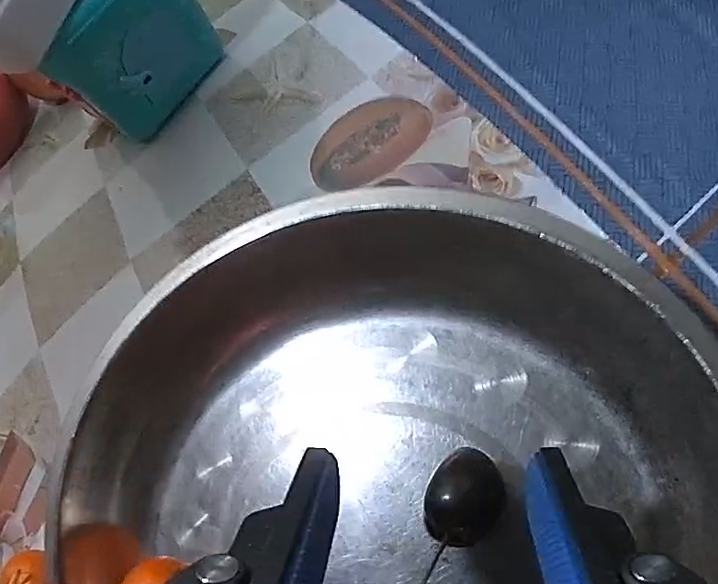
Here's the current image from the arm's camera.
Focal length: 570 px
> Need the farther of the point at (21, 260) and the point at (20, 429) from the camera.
The point at (21, 260) is the more distant one.
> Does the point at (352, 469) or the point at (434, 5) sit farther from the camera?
The point at (434, 5) is further.
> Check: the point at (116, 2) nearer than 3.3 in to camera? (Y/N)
N
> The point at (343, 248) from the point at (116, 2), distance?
My estimate is 6.0 in.
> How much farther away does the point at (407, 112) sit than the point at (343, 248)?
Looks like 1.6 in.
